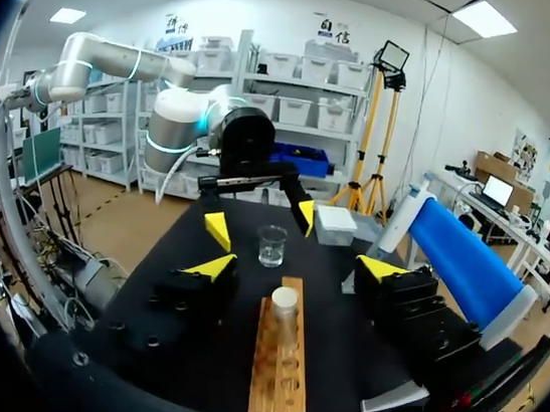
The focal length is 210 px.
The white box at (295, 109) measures 25 cm across.
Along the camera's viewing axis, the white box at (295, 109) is 177 cm out.
